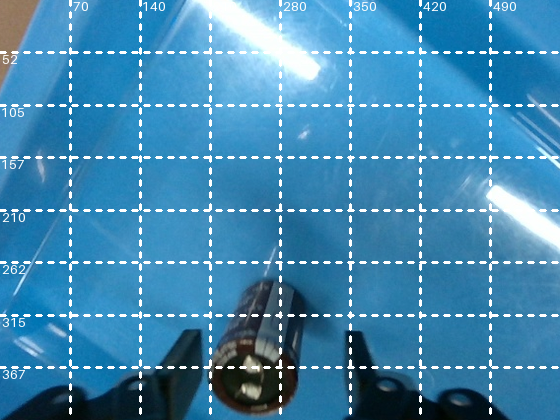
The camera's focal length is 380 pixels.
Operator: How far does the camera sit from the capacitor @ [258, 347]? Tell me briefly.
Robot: 0.125 metres or so.
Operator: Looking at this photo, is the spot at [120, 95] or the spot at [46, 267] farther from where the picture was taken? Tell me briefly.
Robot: The spot at [46, 267] is further away.
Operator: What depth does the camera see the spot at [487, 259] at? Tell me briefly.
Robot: Estimated at 0.153 metres.
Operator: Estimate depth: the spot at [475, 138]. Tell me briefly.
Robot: 0.141 metres from the camera.
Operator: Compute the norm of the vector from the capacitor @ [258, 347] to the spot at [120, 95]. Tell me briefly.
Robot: Roughly 0.107 metres.
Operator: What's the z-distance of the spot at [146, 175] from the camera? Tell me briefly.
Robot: It's about 0.159 metres away.
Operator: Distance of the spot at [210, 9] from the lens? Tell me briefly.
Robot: Looks like 0.140 metres.
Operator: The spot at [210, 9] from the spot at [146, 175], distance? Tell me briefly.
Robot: My estimate is 0.068 metres.
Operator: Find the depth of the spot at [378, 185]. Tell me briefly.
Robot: 0.150 metres or so.
